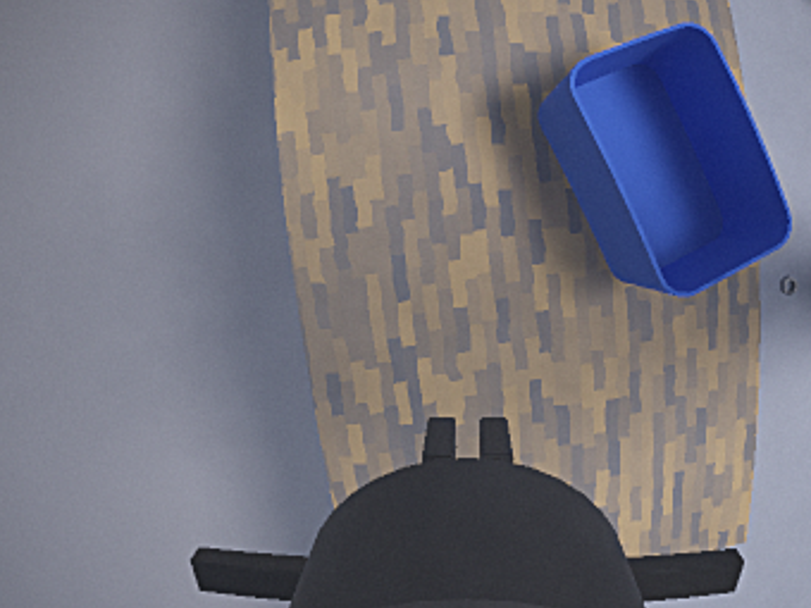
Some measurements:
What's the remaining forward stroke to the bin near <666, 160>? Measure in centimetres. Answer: Approx. 21.6 cm.
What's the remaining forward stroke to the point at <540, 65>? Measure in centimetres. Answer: Approx. 21.8 cm.
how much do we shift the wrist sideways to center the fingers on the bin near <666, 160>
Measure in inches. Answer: I'd say 5.3 in right.
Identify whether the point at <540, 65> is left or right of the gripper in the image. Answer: Right, that's it.
